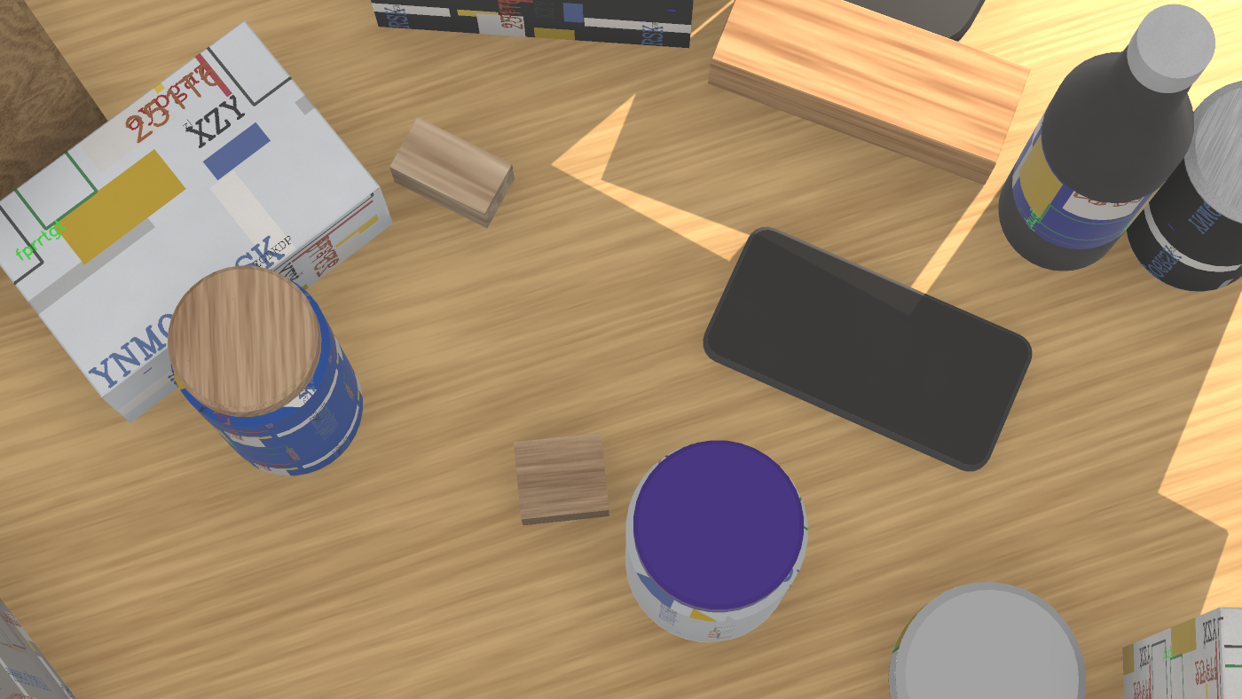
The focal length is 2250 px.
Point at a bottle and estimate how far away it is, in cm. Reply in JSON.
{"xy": [1106, 143], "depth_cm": 92.3}
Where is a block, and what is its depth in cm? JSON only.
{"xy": [452, 172], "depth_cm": 106.2}
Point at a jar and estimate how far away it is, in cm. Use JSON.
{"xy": [265, 370], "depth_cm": 91.4}
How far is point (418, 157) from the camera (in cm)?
106.3
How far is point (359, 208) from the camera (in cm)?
102.9
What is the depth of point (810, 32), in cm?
106.6
